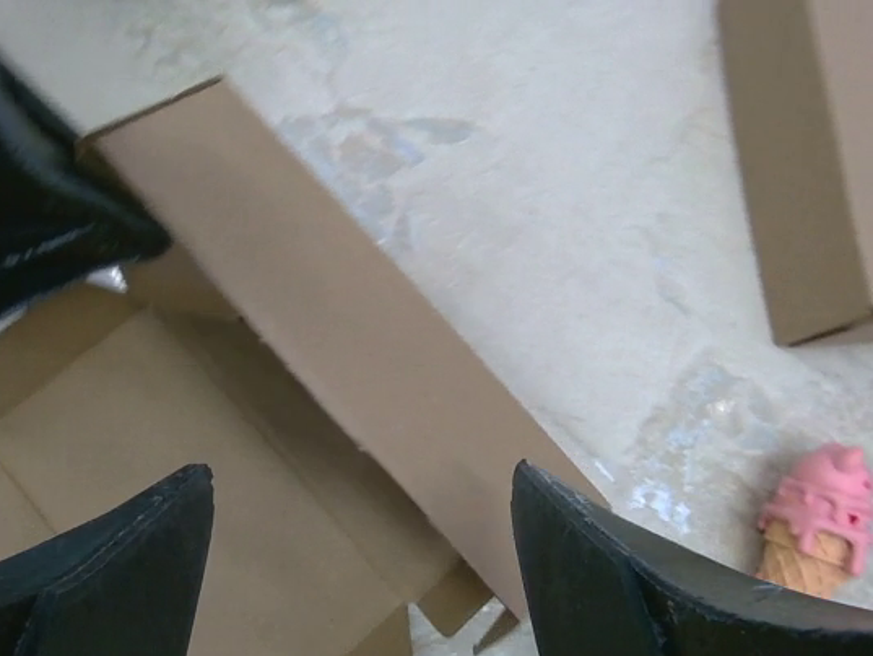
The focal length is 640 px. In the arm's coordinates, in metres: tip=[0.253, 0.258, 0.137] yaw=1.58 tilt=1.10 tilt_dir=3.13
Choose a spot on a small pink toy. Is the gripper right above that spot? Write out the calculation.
Small pink toy: at (813, 521)
Going straight down, the gripper lands at: (353, 507)
Gap right in the picture ≈ 0.176 m
Gap up in the picture ≈ -0.008 m
Picture right, in the arm's axes = (cos(yaw), sin(yaw)) = (cos(1.58), sin(1.58)) = (-0.009, 1.000)
Picture up, in the arm's axes = (-sin(yaw), cos(yaw)) = (-1.000, -0.009)
Move = gap right × picture right + gap up × picture up = 0.176 × (-0.009, 1.000) + (-0.008) × (-1.000, -0.009) = (0.006, 0.176) m
New position = tip + move = (0.253, 0.258) + (0.006, 0.176) = (0.259, 0.434) m
Distance to move = √(0.006² + 0.176²) = 0.176 m
Lined up (within 0.02 m)? 0.176 ≥ 0.02, so no
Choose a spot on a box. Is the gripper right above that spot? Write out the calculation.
Box: at (311, 378)
Going straight down, the gripper lands at: (353, 507)
Gap right in the picture ≈ -0.013 m
Gap up in the picture ≈ 0.028 m
Picture right, in the arm's axes = (cos(yaw), sin(yaw)) = (cos(1.58), sin(1.58)) = (-0.009, 1.000)
Picture up, in the arm's axes = (-sin(yaw), cos(yaw)) = (-1.000, -0.009)
Move = gap right × picture right + gap up × picture up = -0.013 × (-0.009, 1.000) + 0.028 × (-1.000, -0.009) = (-0.028, -0.013) m
New position = tip + move = (0.253, 0.258) + (-0.028, -0.013) = (0.225, 0.245) m
Distance to move = √((-0.028)² + (-0.013)²) = 0.031 m
Lined up (within 0.02 m)? 0.031 ≥ 0.02, so no
